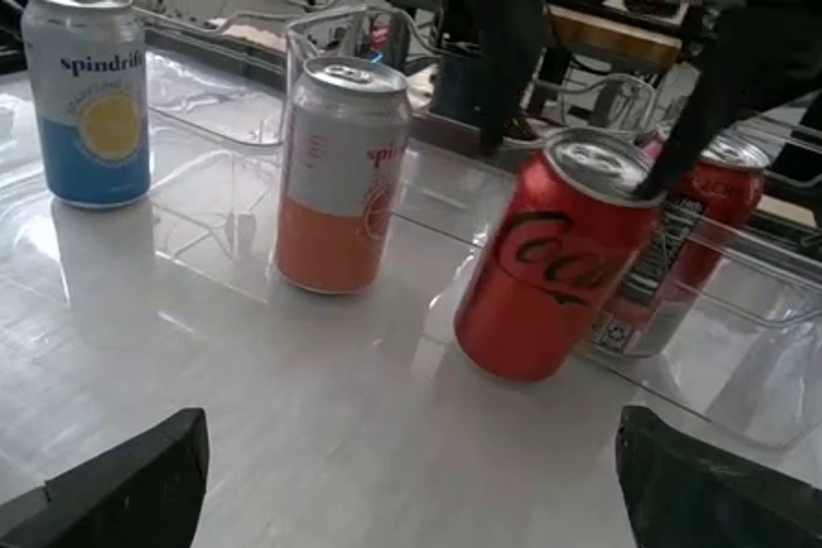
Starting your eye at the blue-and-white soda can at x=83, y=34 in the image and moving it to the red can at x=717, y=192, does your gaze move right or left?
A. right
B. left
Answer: A
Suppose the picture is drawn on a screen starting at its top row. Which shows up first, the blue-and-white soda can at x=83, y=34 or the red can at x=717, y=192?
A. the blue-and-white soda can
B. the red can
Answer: A
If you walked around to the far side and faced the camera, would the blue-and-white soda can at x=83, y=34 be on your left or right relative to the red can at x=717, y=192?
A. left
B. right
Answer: B
